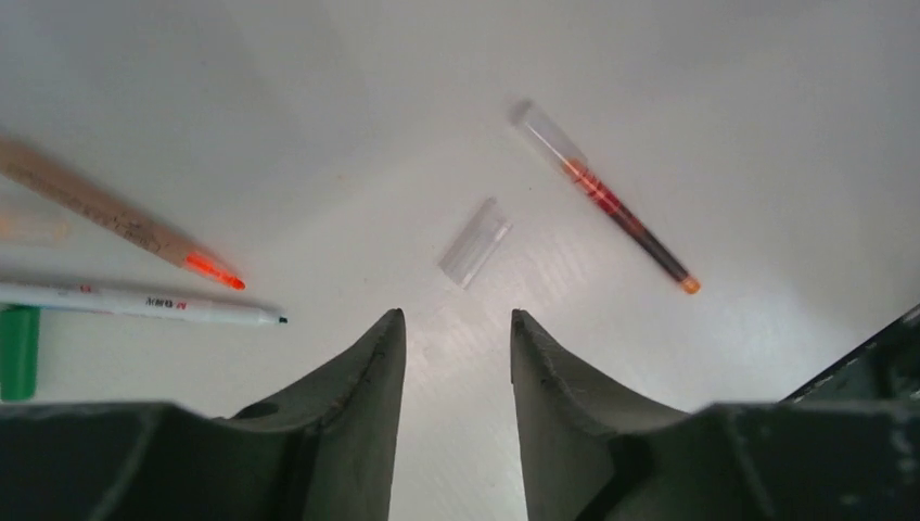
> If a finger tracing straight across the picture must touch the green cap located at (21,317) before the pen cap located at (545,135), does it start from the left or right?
left
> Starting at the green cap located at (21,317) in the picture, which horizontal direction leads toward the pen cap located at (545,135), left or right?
right
